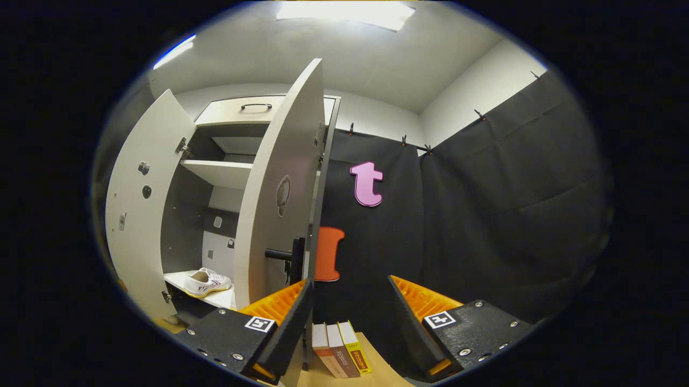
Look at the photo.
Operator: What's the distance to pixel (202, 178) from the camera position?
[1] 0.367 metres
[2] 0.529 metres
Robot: 2
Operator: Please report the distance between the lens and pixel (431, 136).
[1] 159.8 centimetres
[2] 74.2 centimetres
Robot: 1
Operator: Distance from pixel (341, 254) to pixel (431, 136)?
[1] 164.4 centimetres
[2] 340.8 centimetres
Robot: 1
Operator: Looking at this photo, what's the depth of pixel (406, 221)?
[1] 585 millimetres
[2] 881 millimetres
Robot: 2
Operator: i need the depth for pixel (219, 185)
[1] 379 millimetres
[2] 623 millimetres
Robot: 2
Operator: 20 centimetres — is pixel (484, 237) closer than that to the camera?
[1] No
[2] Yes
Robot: 1
